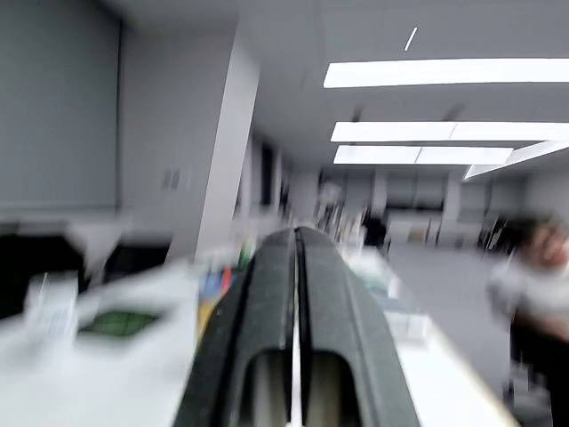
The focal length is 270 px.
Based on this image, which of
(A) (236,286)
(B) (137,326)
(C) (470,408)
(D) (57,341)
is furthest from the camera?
(B) (137,326)

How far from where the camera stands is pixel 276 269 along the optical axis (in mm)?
70

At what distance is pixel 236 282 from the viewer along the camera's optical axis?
0.226ft

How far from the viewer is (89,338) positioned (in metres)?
0.63

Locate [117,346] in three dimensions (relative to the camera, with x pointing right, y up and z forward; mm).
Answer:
(-389, -273, 610)

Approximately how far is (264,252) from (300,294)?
17 mm

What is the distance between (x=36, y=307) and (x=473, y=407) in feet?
2.89

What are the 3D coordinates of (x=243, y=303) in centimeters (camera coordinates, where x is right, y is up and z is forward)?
(-1.1, -1.8, 6.3)

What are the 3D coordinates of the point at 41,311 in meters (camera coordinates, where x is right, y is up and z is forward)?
(-0.523, -0.182, 0.565)

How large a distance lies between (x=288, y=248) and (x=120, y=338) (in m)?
0.74

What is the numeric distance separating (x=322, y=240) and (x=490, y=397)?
65.4cm

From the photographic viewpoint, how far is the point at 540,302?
1.06 meters

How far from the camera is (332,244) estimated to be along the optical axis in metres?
0.08

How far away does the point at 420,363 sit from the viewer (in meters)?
0.62

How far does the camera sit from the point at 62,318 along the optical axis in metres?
0.59

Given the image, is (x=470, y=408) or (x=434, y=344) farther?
(x=434, y=344)

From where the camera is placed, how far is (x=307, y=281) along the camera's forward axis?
68 mm

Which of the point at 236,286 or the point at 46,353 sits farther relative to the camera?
the point at 46,353

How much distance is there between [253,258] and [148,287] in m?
1.07

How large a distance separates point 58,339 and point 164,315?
0.24 metres

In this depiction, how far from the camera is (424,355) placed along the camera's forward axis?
2.142 feet

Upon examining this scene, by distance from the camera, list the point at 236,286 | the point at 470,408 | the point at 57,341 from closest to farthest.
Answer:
the point at 236,286 → the point at 470,408 → the point at 57,341
